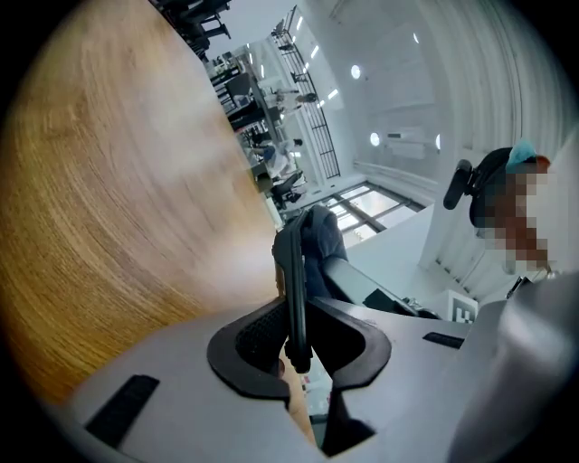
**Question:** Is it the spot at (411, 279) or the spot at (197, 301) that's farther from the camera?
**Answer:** The spot at (411, 279) sits farther back.

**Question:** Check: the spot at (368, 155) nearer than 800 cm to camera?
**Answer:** Yes

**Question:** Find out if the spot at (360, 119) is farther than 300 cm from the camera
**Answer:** Yes

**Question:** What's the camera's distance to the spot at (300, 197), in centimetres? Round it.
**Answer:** The depth is 554 cm.

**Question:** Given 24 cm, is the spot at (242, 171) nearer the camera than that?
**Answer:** No

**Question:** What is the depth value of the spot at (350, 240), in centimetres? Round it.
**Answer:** 360 cm from the camera.

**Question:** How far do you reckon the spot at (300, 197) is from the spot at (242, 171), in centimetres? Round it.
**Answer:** approx 521 cm

